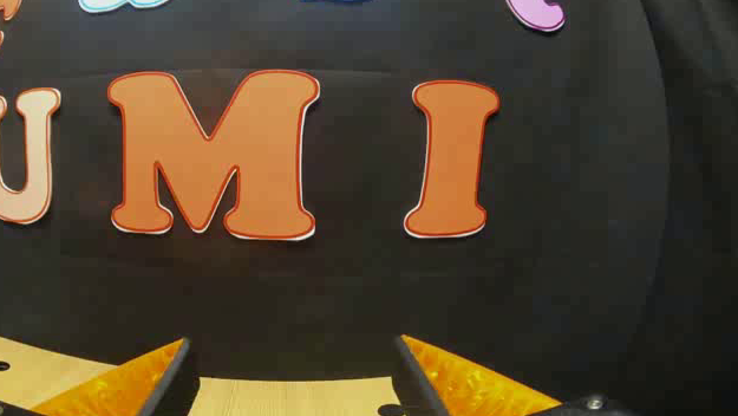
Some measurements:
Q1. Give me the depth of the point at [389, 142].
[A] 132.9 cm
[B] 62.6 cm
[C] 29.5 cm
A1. [B]

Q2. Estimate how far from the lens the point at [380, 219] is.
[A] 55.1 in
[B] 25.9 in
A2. [B]

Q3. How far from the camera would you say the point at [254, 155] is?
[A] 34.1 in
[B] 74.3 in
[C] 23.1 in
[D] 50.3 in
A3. [C]

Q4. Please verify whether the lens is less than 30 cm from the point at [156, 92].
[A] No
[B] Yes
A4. [A]

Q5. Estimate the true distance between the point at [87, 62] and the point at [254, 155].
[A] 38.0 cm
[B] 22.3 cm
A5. [A]

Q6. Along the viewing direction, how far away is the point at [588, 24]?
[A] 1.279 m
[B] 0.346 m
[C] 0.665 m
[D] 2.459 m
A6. [C]

